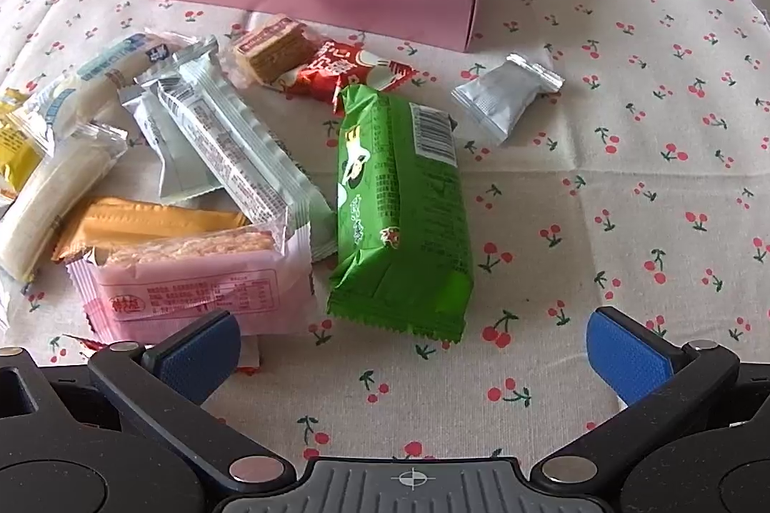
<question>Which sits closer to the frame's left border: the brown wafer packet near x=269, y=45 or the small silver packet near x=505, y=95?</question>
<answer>the brown wafer packet</answer>
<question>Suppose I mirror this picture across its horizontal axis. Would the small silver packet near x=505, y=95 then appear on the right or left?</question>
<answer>right</answer>
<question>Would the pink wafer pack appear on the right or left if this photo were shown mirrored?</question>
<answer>right</answer>
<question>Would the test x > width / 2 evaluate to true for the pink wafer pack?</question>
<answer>no</answer>
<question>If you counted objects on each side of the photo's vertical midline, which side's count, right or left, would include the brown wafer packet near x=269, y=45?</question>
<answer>left</answer>
